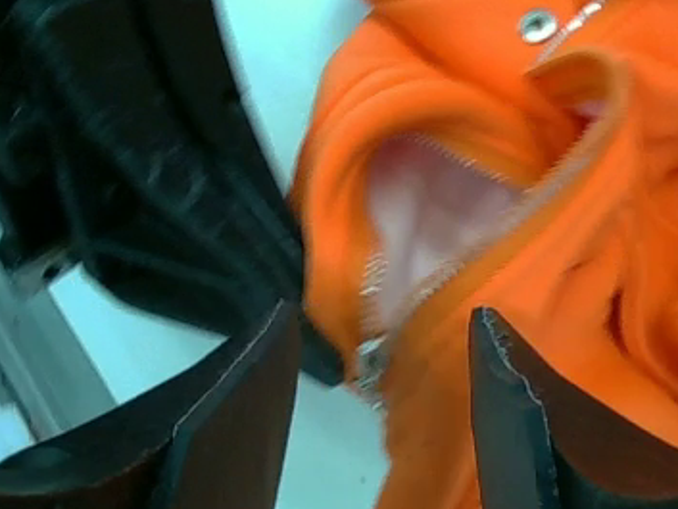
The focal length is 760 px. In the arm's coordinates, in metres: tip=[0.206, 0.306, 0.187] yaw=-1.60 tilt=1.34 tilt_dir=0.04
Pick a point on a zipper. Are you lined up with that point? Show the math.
Zipper: pixel (371, 356)
Spot straight below the gripper: (416, 362)
Error right in the image ≈ -0.016 m
Error up in the image ≈ 0.007 m
Image right, in the arm's axes = (cos(yaw), sin(yaw)) = (cos(-1.60), sin(-1.60)) = (-0.029, -1.000)
Image up, in the arm's axes = (-sin(yaw), cos(yaw)) = (1.000, -0.029)
Move = error right * image right + error up * image up = -0.016 * (-0.029, -1.000) + 0.007 * (1.000, -0.029) = (0.007, 0.016) m
New position = tip + move = (0.206, 0.306) + (0.007, 0.016) = (0.213, 0.322) m
Length of the move = sqrt(0.007^2 + 0.016^2) = 0.017 m
Lined up (within 0.02 m)? 0.017 < 0.02, so yes
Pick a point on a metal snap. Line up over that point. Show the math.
Metal snap: pixel (538, 24)
Spot straight below the gripper: (416, 362)
Error right in the image ≈ 0.028 m
Error up in the image ≈ 0.155 m
Image right, in the arm's axes = (cos(yaw), sin(yaw)) = (cos(-1.60), sin(-1.60)) = (-0.029, -1.000)
Image up, in the arm's axes = (-sin(yaw), cos(yaw)) = (1.000, -0.029)
Move = error right * image right + error up * image up = 0.028 * (-0.029, -1.000) + 0.155 * (1.000, -0.029) = (0.154, -0.032) m
New position = tip + move = (0.206, 0.306) + (0.154, -0.032) = (0.360, 0.274) m
Length of the move = sqrt(0.154^2 + (-0.032)^2) = 0.157 m
Lined up before moving (within 0.02 m)? 0.157 >= 0.02, so no
